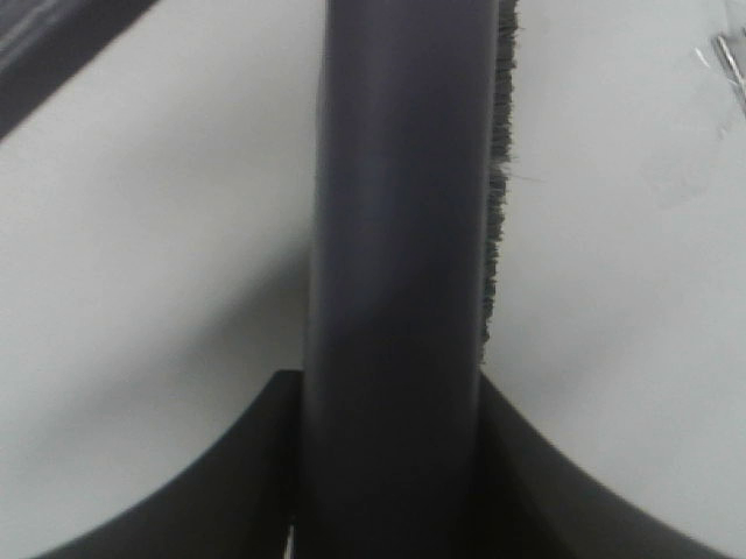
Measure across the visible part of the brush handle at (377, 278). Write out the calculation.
Physical size ≈ 2.9 cm
Endpoints: (312, 275), (482, 283)
Size in pixels = √((482 − 312)² + (283 − 275)²) = 170 px
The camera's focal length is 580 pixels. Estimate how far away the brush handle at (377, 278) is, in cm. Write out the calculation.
Distance from the camera = focal length × physical size ÷ size in pixels = 580 × 2.9 ÷ 170 = 9.9 cm
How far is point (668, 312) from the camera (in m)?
0.207
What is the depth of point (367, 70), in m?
0.099
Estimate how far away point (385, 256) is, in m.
0.093
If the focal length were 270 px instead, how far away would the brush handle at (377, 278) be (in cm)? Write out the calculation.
Distance from the camera = focal length × physical size ÷ size in pixels = 270 × 2.9 ÷ 170 = 4.6 cm
